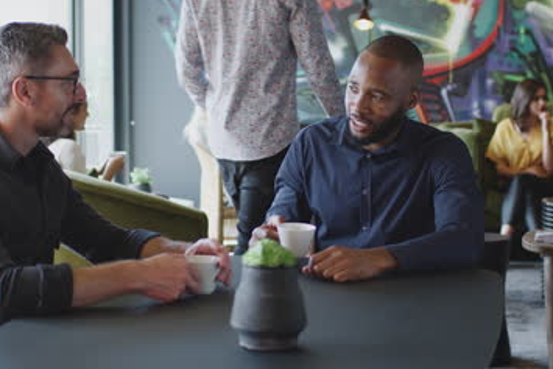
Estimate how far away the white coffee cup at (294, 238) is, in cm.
217.0
